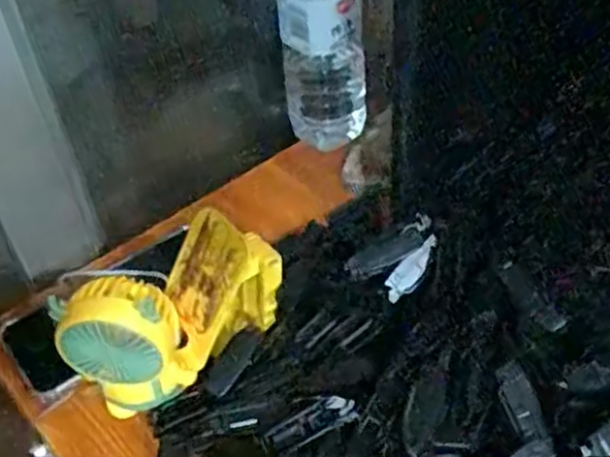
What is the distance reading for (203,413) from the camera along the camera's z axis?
45.1cm

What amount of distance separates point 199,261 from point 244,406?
0.306ft

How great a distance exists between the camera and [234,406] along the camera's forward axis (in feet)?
1.462

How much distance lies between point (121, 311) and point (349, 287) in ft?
0.463

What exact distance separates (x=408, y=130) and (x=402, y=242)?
0.083 m

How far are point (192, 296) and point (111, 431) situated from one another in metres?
0.103

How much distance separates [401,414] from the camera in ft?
1.325

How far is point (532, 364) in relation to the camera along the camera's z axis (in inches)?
15.44

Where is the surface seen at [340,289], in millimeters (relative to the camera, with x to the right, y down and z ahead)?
(23, 39, 459)

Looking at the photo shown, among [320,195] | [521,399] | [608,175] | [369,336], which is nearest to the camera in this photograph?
[521,399]

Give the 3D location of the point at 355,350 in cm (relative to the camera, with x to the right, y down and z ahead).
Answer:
(3.0, 7.3, 43.2)

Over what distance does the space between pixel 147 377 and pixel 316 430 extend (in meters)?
0.105

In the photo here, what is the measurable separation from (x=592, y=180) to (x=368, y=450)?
236 millimetres

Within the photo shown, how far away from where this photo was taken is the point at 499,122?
46.7 cm

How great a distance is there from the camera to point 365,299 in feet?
1.460

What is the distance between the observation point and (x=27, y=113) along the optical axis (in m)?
0.732

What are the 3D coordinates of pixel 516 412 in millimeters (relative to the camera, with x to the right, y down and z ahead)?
(112, 98, 382)

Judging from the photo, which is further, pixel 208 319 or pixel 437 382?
pixel 208 319

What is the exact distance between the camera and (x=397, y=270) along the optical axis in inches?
17.48

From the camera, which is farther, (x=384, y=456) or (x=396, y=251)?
(x=396, y=251)

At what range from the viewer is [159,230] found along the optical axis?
59.4 cm

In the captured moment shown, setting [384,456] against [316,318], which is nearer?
[384,456]

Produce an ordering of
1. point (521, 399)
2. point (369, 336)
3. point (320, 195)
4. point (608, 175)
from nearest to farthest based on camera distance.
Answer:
point (521, 399)
point (369, 336)
point (608, 175)
point (320, 195)
